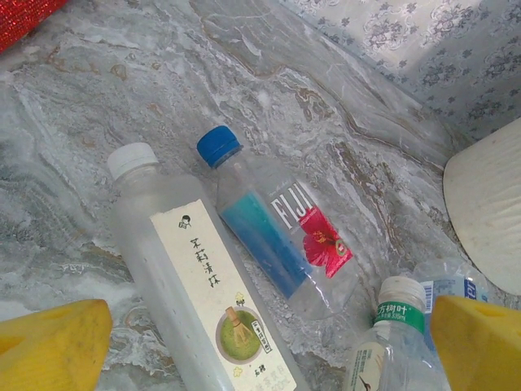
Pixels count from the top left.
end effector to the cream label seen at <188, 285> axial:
6.6 cm
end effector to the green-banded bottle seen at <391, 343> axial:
10.6 cm
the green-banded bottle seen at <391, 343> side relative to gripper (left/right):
right
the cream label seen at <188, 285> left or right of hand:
left
